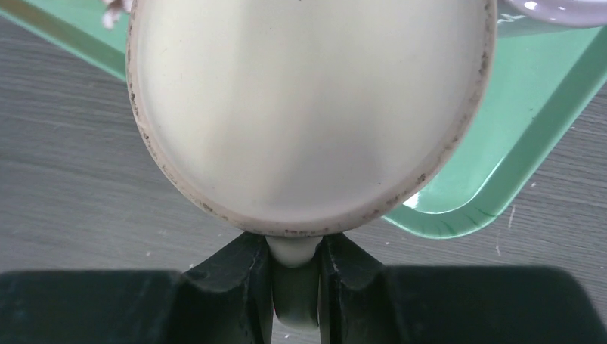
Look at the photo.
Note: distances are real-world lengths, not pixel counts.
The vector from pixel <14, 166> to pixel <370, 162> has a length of 27.3 centimetres.
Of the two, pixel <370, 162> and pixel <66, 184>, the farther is pixel <66, 184>.
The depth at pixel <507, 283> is 3.3 centimetres.
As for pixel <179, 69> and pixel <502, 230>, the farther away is pixel <502, 230>.
